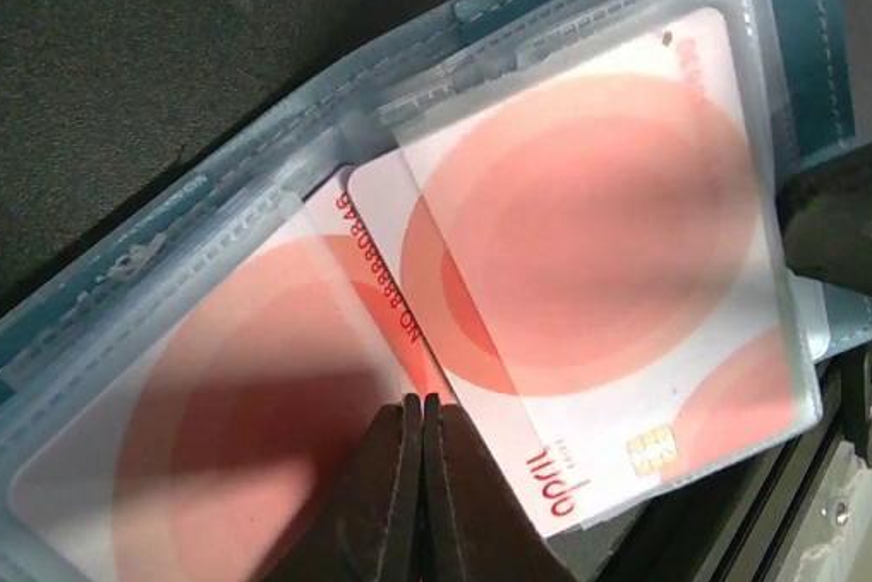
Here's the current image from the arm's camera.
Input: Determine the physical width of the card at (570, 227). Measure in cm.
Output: 5.7 cm, roughly.
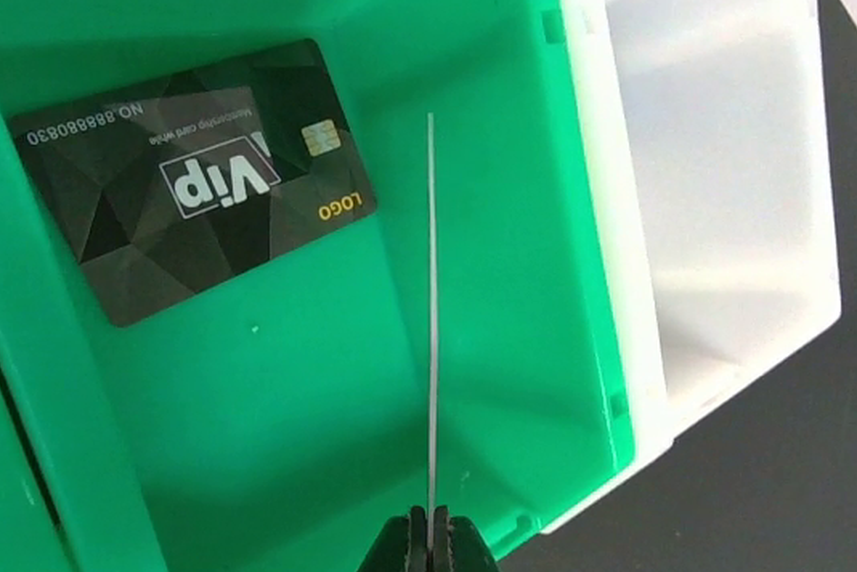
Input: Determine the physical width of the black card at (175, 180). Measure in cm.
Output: 5.3 cm, roughly.
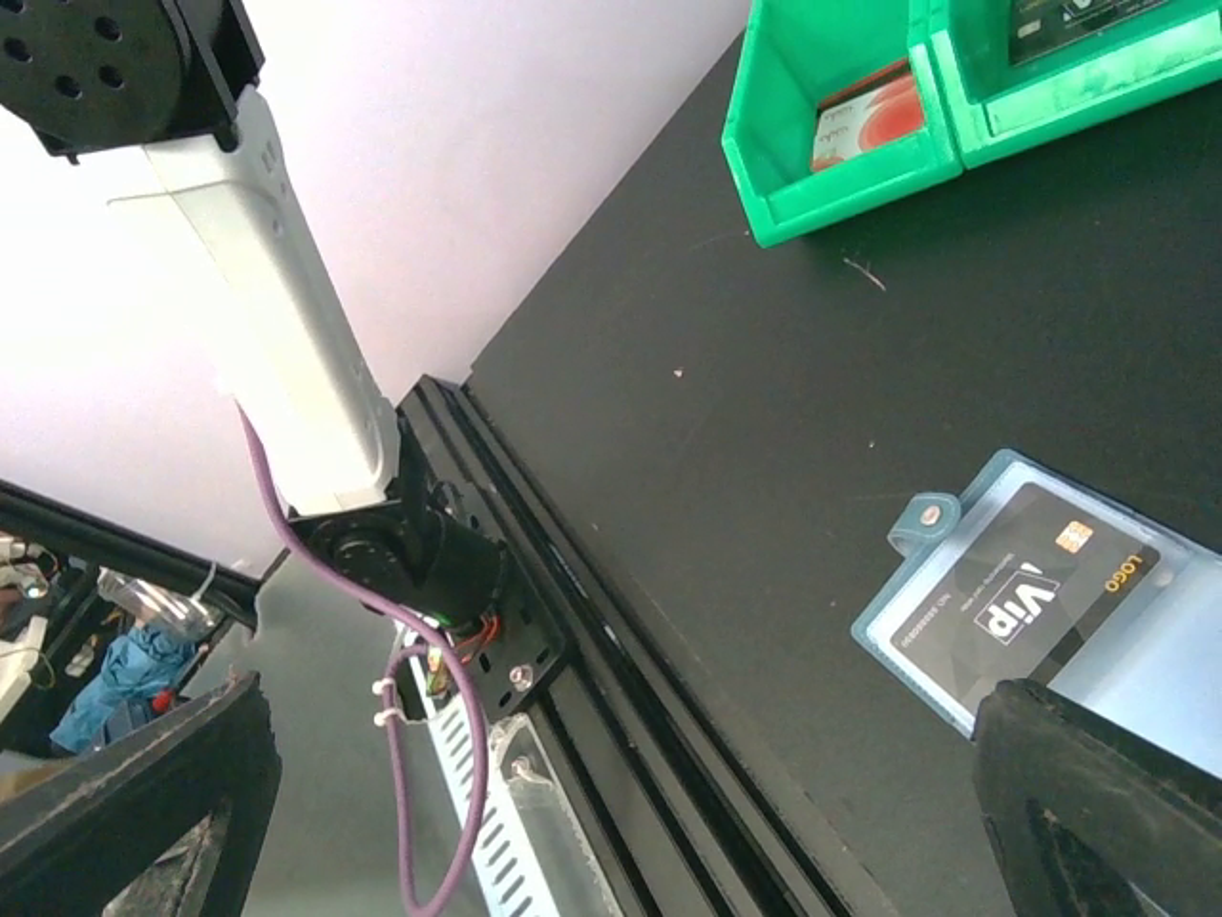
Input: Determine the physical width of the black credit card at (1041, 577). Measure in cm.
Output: 5.2 cm, roughly.
